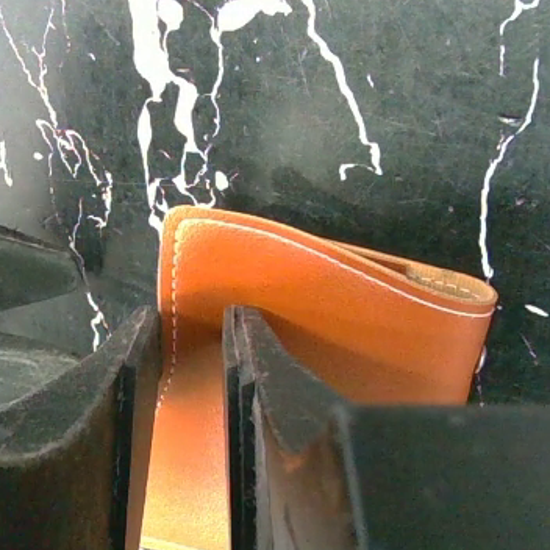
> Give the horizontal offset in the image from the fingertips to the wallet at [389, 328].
Just about 1.7 inches to the right.
